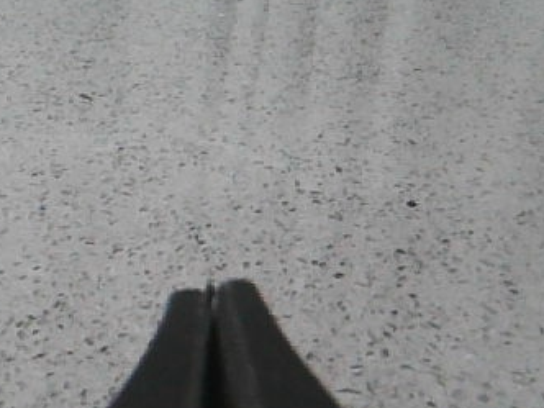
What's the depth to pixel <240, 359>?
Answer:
92mm
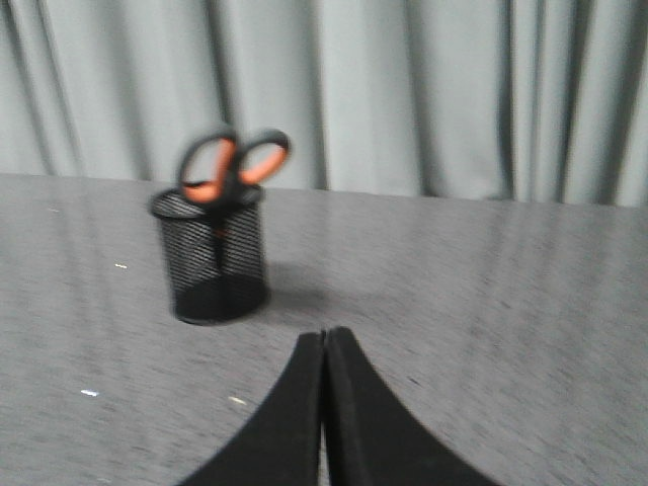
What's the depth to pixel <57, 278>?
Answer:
485mm
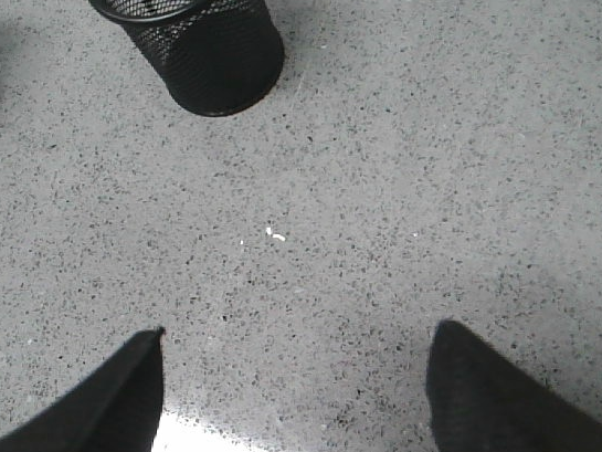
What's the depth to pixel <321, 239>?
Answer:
306mm
